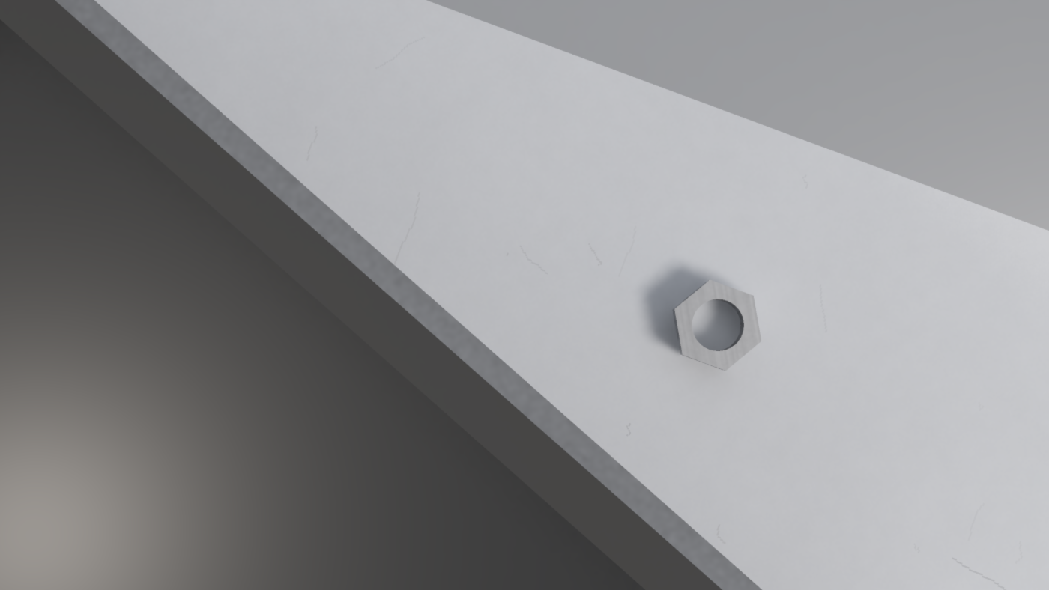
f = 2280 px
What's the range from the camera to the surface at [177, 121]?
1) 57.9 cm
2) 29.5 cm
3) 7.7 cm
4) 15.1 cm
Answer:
2) 29.5 cm
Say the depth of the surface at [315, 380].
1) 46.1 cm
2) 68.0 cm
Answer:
1) 46.1 cm
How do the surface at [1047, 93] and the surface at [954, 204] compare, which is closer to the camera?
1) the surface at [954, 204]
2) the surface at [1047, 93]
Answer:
1) the surface at [954, 204]
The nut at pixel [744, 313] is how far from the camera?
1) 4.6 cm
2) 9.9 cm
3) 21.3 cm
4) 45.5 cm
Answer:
4) 45.5 cm
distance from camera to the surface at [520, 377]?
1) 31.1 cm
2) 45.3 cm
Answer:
2) 45.3 cm
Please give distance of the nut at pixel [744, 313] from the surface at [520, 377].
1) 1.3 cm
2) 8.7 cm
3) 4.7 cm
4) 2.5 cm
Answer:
3) 4.7 cm
